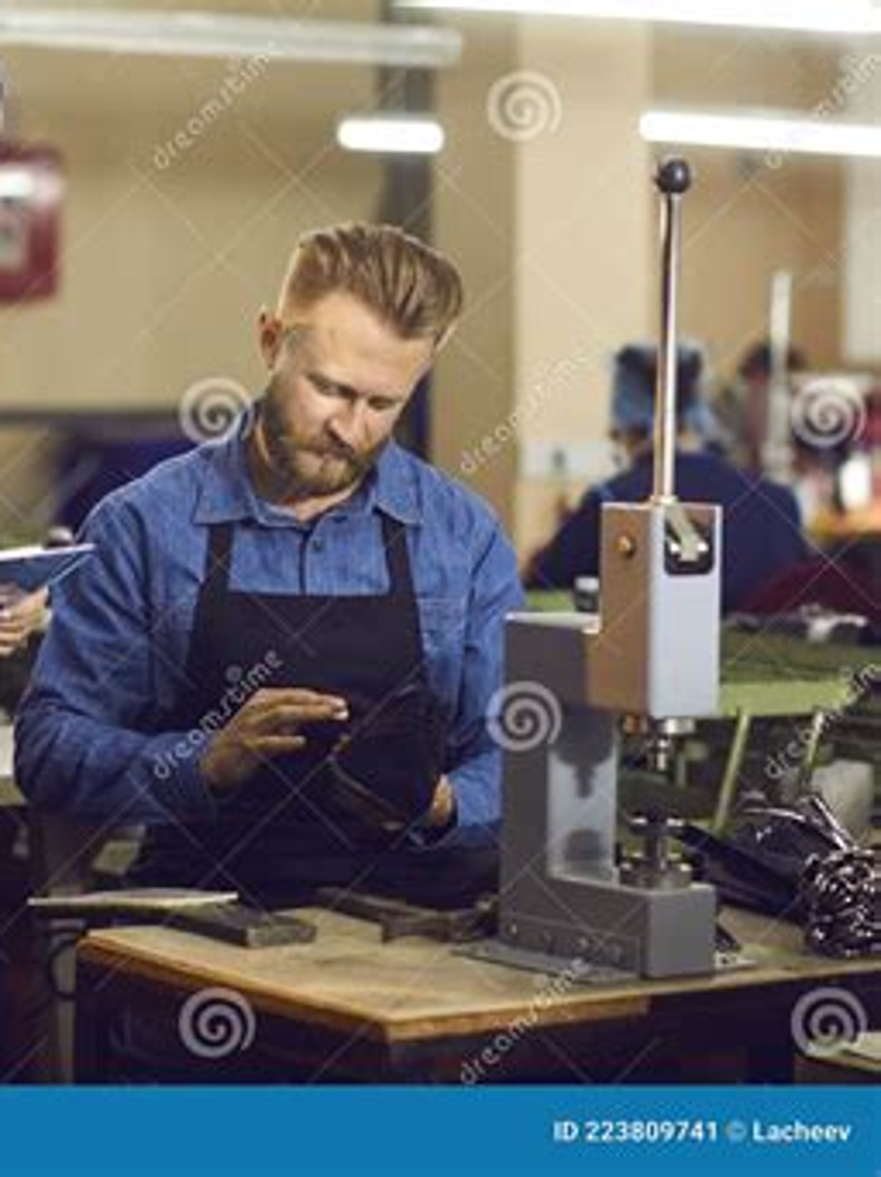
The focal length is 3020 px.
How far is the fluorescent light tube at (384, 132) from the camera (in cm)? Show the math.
Opposite edges: (335, 133), (444, 136)
Real span ≈ 30.5 cm
Apparent span = √((444 - 335)² + (136 - 133)²) = 109 px
Depth = focal length · real span / apparent span = 3020 · 30.5 / 109 = 845.0 cm
